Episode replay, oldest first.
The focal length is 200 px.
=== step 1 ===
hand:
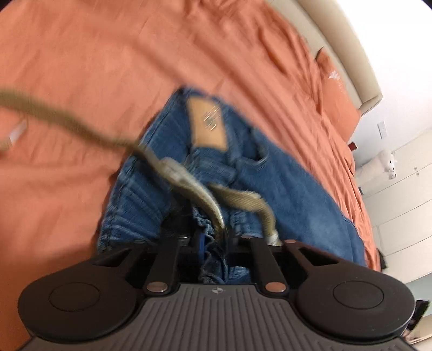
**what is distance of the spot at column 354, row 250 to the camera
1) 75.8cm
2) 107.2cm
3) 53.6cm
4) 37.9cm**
3

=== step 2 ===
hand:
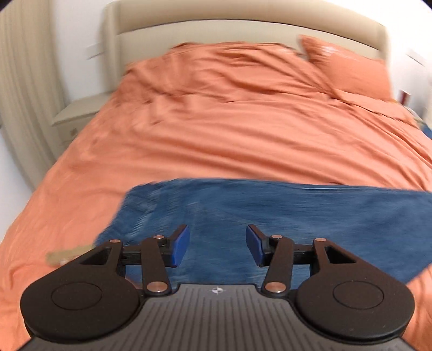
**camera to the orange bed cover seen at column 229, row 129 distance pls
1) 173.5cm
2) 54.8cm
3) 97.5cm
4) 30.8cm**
2

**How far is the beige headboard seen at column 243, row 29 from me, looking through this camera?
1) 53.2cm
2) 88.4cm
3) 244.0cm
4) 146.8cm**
2

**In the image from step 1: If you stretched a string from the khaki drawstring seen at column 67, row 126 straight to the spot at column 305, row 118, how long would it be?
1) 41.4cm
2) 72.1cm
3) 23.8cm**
2

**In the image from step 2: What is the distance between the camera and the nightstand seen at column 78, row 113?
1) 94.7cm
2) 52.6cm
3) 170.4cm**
1

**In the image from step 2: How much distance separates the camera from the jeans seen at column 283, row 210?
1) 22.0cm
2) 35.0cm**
2

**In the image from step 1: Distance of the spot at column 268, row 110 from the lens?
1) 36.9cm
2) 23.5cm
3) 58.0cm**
1

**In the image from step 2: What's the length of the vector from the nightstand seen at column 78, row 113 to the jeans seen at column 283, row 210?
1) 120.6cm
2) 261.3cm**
1

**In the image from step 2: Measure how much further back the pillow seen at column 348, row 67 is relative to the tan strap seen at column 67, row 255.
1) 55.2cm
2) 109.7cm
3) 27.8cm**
1

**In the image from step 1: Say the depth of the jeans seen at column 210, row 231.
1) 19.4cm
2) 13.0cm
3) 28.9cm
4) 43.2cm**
2

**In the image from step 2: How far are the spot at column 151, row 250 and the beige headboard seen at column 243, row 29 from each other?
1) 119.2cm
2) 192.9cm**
1

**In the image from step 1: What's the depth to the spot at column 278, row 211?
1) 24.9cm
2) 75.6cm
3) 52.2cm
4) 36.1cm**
1

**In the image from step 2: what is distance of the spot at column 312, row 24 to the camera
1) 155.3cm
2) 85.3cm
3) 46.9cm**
2

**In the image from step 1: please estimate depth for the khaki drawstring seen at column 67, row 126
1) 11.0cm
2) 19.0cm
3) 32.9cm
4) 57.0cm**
1

